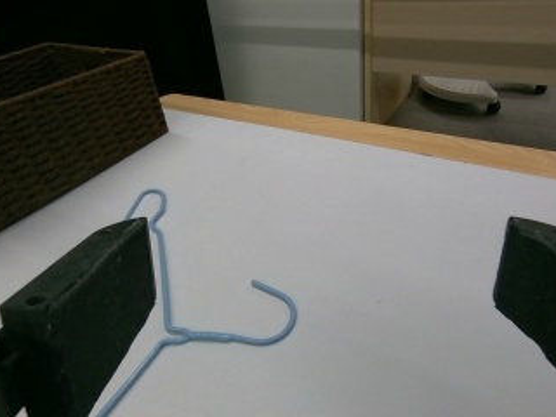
> Quick one: depth of point [19, 152], in centimetres? Format: JSON
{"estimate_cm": 42.4}
> From where this photo was taken, how far away is point [407, 86], in centimetres? Format: JSON
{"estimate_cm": 187.9}
> Tell me which of point [324, 52] and point [483, 388] is more distant from the lens. Format: JSON
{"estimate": "point [324, 52]"}
> What margin of depth does point [235, 94] have over point [273, 351], in centimetres? Format: JSON
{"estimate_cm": 153.7}
> Distance from point [183, 327] to point [273, 351], in centimetres? Format: JSON
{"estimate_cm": 7.6}
